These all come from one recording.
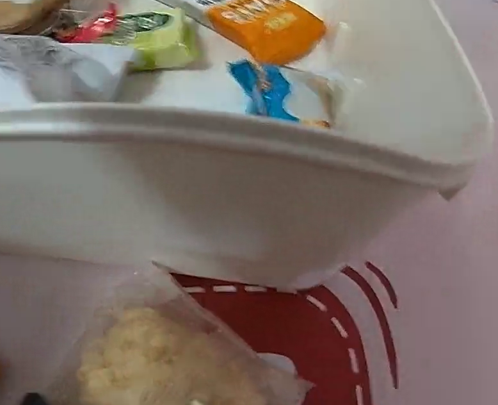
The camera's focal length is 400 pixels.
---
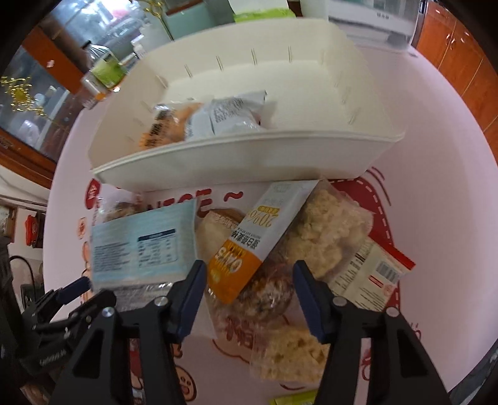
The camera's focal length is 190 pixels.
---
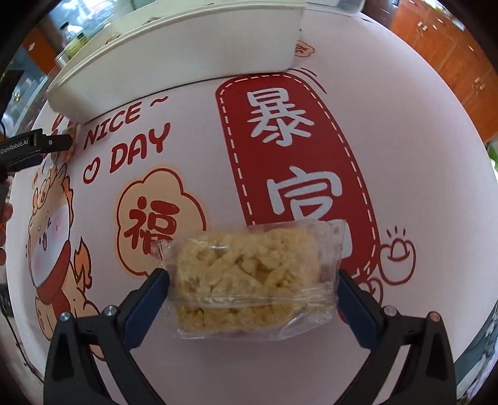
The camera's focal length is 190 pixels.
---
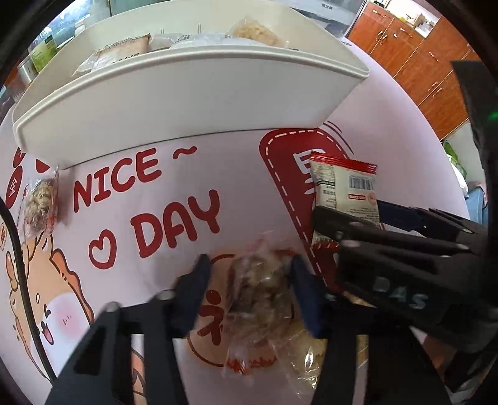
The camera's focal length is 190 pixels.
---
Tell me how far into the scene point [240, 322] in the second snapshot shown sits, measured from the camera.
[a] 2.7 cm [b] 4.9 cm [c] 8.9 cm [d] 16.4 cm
d

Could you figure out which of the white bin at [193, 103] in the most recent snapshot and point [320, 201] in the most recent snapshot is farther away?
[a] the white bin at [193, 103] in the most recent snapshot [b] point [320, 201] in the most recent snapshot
b

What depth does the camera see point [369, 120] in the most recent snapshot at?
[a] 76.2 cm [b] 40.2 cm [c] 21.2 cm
c

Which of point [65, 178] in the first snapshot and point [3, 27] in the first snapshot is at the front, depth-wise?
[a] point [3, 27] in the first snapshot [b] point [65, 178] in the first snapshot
b

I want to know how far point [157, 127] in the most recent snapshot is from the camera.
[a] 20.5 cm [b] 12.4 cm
b

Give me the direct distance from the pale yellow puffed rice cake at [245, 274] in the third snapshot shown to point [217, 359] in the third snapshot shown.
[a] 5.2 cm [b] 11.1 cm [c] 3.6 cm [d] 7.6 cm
d

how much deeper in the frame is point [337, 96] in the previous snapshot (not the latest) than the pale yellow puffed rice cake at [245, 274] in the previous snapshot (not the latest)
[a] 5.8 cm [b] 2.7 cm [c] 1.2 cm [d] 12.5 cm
a

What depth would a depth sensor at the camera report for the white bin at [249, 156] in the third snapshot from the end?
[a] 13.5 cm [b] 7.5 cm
a

